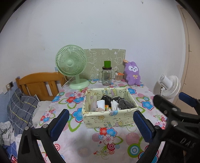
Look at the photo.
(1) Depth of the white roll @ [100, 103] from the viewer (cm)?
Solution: ~32.7 cm
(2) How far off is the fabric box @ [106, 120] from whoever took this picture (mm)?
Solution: ~251 mm
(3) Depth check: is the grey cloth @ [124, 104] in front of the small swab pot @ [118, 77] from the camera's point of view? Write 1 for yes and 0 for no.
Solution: 1
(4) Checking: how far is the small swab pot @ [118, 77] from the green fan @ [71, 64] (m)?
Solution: ~0.407 m
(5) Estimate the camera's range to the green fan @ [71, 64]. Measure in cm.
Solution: ~43.5 cm
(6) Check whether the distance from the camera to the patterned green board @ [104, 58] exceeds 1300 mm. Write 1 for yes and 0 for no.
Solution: 0
